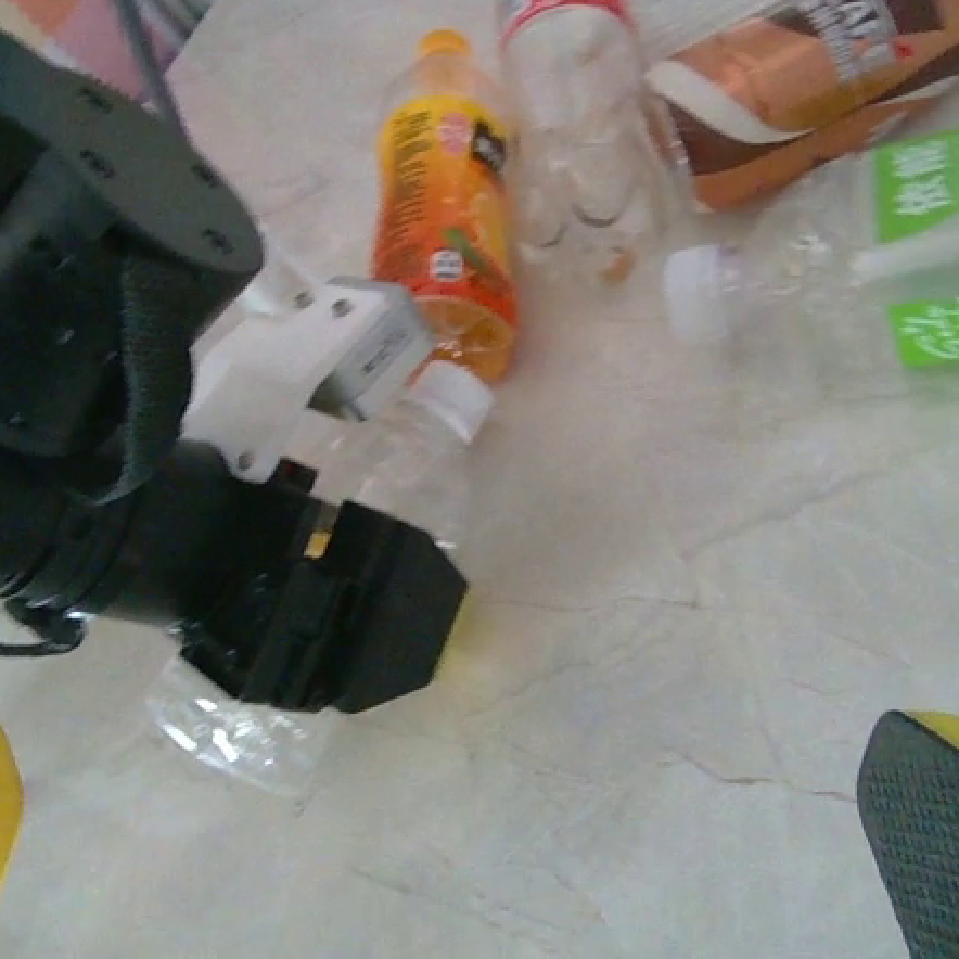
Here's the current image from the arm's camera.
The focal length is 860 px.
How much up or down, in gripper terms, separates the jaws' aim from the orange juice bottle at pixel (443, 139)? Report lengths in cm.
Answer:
up: 2.7 centimetres
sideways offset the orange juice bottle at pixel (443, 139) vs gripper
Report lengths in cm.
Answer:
right: 0.5 centimetres
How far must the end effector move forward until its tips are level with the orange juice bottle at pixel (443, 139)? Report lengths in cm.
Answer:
~32.1 centimetres
